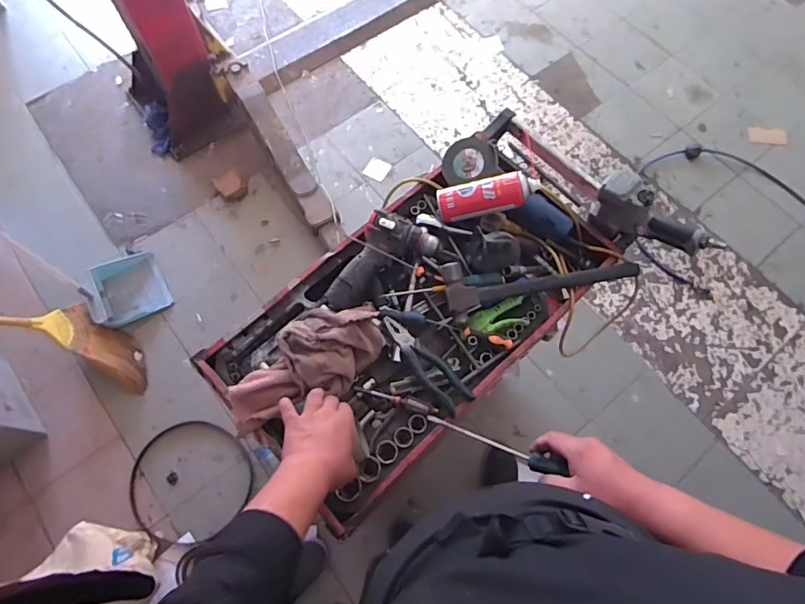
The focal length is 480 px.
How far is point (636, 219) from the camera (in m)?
0.83
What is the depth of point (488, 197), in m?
0.86
